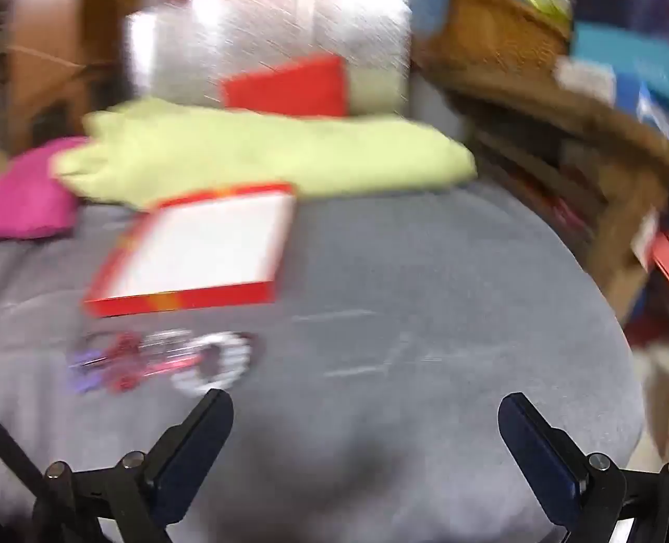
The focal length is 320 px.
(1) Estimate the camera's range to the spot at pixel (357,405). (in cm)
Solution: roughly 24.8 cm
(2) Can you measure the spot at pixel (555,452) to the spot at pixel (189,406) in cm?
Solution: roughly 27.9 cm
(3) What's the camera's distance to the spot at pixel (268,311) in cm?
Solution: roughly 34.0 cm
